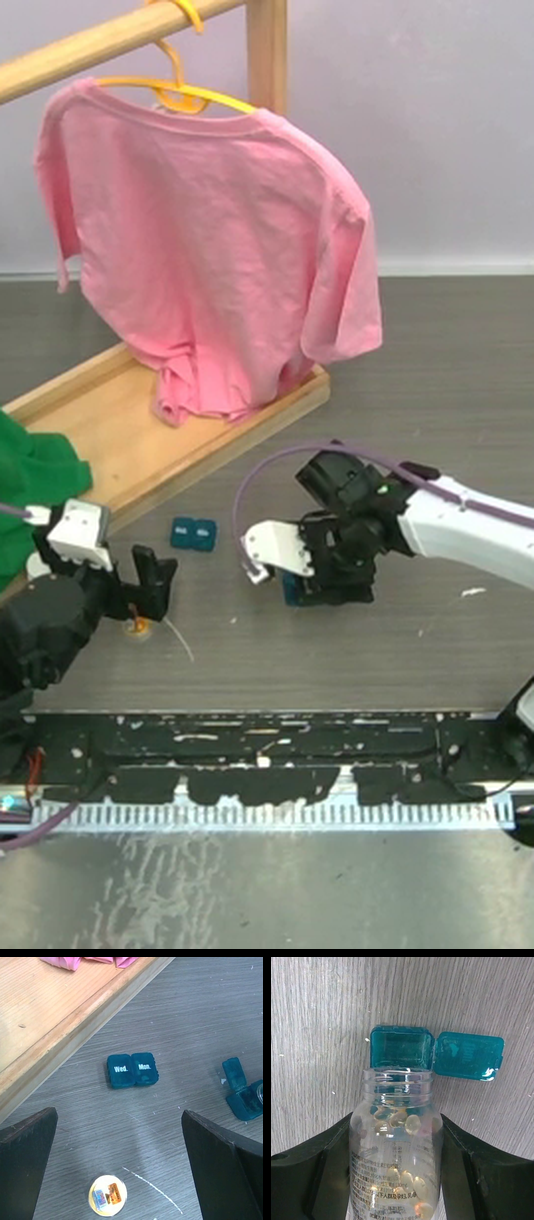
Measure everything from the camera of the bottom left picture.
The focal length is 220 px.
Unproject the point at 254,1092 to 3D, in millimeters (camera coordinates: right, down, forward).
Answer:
(157, 5, 279)

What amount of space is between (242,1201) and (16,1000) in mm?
313

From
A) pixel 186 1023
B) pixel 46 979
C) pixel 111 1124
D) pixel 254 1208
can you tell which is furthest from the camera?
pixel 186 1023

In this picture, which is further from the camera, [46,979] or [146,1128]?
[46,979]

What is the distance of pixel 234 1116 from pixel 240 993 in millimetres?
234

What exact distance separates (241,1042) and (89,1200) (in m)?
0.311

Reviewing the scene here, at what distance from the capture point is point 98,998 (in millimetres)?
243

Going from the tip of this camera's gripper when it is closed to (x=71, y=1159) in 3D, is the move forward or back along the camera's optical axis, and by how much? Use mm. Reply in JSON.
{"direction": "forward", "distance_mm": 74}

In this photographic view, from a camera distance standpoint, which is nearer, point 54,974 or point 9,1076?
point 9,1076

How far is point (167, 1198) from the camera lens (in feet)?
0.757

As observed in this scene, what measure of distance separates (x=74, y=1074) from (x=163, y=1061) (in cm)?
11.9

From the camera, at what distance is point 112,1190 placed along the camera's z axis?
0.207m

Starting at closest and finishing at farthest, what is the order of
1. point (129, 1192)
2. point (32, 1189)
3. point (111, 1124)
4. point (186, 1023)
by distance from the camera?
point (32, 1189)
point (129, 1192)
point (111, 1124)
point (186, 1023)

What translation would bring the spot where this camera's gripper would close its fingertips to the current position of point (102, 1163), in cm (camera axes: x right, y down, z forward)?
(-2.3, 6.3, 7.9)

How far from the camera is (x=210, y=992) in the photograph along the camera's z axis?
14.54 inches

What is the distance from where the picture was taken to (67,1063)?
262mm

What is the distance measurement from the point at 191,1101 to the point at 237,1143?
19.8cm

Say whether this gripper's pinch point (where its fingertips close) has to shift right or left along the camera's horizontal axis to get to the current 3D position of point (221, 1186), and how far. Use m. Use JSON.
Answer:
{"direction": "right", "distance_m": 0.048}

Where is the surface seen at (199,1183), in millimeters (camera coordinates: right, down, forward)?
(37, 52, 118)

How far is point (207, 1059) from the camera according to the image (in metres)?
0.314

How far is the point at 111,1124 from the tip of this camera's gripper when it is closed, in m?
0.101

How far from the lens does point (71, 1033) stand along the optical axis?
8.80 inches

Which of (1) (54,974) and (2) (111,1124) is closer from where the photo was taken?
(2) (111,1124)

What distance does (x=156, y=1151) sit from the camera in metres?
0.247

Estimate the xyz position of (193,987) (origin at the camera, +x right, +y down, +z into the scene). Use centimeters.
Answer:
(10.3, -16.9, 36.4)

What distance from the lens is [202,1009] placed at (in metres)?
0.349

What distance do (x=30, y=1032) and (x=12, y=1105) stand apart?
0.324ft
